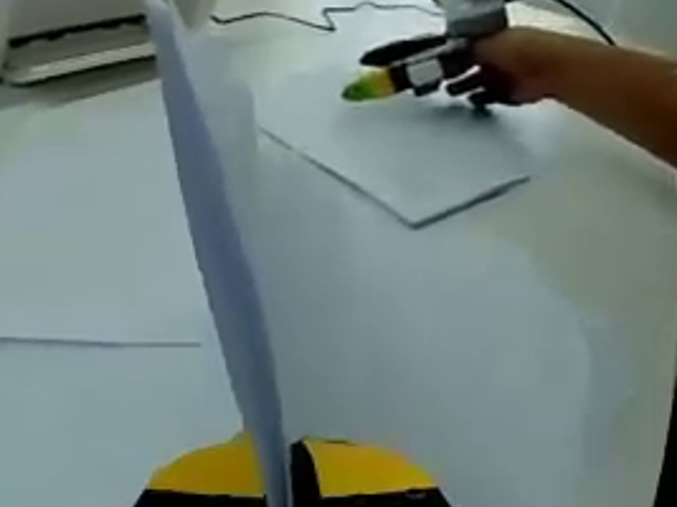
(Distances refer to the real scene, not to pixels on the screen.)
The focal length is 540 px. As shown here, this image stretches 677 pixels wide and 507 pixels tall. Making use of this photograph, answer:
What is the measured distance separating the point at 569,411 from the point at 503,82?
1.217ft

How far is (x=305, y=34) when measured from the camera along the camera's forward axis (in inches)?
29.98

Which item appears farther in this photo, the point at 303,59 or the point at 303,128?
the point at 303,59

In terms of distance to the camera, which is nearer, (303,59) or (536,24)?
(303,59)

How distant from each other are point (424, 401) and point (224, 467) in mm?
145

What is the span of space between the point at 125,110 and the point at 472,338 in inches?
14.01

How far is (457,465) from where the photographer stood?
0.653 feet

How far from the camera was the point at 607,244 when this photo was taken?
1.171 feet

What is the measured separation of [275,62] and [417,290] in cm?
43.0

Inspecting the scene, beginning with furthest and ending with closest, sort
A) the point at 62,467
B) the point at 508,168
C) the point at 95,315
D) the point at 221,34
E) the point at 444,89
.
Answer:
the point at 221,34 > the point at 444,89 > the point at 508,168 > the point at 95,315 > the point at 62,467

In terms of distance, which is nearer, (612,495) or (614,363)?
(612,495)

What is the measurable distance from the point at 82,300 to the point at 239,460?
179 mm

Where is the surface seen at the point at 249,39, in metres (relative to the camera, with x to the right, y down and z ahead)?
(-0.122, -0.301, 0.702)

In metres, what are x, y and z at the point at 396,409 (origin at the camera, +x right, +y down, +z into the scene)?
(0.025, 0.066, 0.220)

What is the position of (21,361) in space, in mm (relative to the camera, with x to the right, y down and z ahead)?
(-136, 51, 201)

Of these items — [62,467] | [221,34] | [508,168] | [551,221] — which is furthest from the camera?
[221,34]

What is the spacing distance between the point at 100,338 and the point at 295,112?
31.6 centimetres

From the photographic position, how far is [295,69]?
0.602 metres

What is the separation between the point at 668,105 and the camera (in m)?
0.395

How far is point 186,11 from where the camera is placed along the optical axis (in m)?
0.633

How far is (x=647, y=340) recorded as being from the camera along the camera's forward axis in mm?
274

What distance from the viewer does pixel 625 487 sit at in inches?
7.56

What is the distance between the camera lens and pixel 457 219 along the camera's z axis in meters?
0.356
